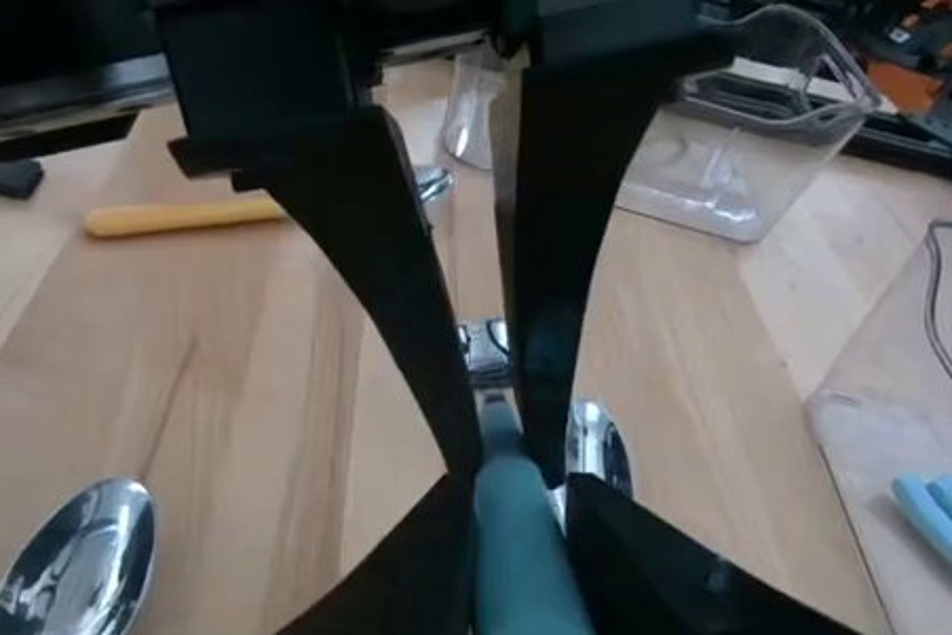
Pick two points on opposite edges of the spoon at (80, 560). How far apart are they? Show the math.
True span ≈ 4.0 cm
Endpoints: (15, 560), (153, 560)
Apparent span = 153 − 15 = 138 px
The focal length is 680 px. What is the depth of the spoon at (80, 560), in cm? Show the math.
Depth = focal length × true span ÷ apparent span = 680 × 4.0 ÷ 138 = 19.7 cm
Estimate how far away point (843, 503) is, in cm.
31.0
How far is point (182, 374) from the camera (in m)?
0.275
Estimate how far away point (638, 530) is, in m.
0.083
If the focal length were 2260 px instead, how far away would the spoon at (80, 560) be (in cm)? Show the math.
Depth = focal length × true span ÷ apparent span = 2260 × 4.0 ÷ 138 = 65.5 cm
